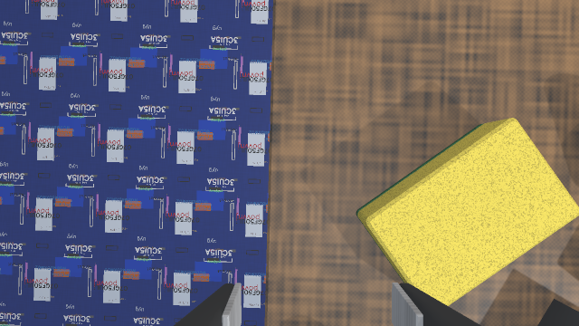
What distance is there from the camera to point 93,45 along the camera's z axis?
1055mm

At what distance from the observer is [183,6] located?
3.446 ft

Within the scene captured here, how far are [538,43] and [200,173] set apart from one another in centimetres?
92.0

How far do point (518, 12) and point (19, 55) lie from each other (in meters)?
1.28

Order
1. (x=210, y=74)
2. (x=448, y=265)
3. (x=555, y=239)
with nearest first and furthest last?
(x=448, y=265) < (x=555, y=239) < (x=210, y=74)

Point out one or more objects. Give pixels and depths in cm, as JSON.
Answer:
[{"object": "sponge", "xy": [469, 211], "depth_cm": 21.3}]

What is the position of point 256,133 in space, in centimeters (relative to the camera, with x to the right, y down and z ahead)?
(-9.7, -8.7, 104.7)

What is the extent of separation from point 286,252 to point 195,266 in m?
0.88

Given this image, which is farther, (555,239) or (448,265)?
(555,239)

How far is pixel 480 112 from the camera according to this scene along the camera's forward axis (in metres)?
0.25

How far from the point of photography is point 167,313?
1053 mm

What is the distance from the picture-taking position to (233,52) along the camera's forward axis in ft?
3.44

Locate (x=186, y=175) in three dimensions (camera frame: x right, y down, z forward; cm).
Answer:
(-30.4, 3.6, 105.1)

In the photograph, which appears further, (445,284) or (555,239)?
(555,239)

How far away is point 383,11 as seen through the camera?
252mm

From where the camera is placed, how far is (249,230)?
1.05 m

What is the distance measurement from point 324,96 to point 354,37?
47mm

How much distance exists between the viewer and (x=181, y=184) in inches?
41.40
